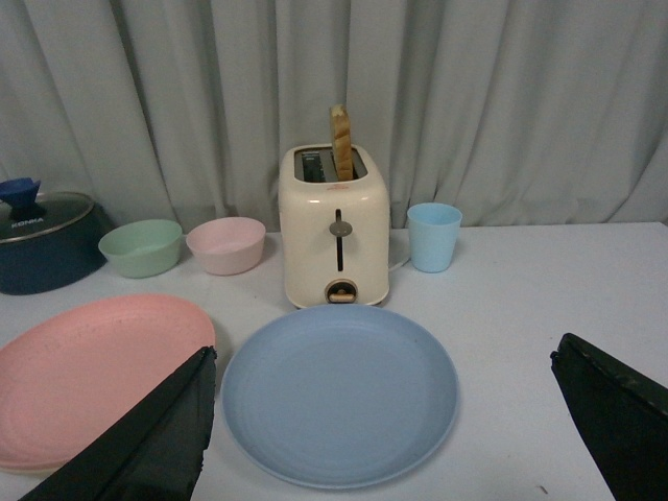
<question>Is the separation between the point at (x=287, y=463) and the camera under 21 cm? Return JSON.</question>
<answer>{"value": false}</answer>
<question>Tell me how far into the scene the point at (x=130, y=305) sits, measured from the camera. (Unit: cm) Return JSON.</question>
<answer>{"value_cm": 52.1}</answer>
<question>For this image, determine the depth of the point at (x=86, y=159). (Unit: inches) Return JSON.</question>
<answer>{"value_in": 24.8}</answer>
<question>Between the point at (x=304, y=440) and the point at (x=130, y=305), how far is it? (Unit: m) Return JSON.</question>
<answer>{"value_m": 0.295}</answer>
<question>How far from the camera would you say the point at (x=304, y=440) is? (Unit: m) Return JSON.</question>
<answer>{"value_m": 0.367}</answer>
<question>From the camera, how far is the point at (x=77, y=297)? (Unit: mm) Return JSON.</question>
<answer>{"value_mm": 576}</answer>
